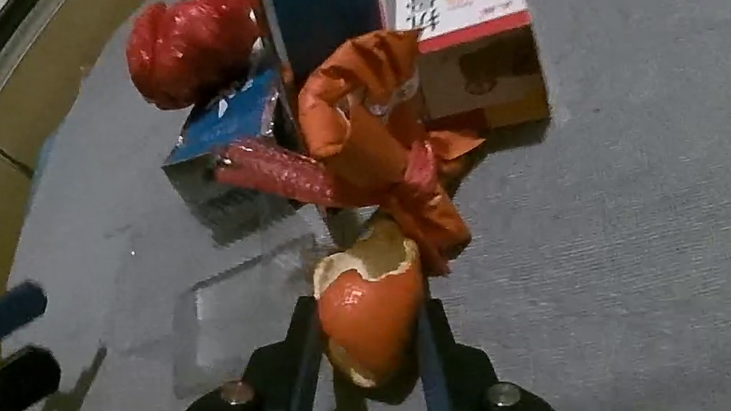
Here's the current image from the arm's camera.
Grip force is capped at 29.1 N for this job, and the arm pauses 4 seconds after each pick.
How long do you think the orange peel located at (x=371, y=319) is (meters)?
around 0.042 metres

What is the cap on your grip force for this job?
29.1 N

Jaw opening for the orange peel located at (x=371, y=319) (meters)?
around 0.029 metres

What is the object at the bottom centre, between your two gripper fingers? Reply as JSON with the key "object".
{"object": "orange peel"}

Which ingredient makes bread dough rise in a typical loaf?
Yeast

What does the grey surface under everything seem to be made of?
It seems to be covered in a woven fabric.

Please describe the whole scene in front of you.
A grey cloth-like surface holds a cluster of rubbish and packaging, including boxes, a crumpled orange wrapper and a shiny red bundle. A clear plastic item lies flat to the left. My dark gripper fingers are at the bottom, on either side of a piece of orange peel.

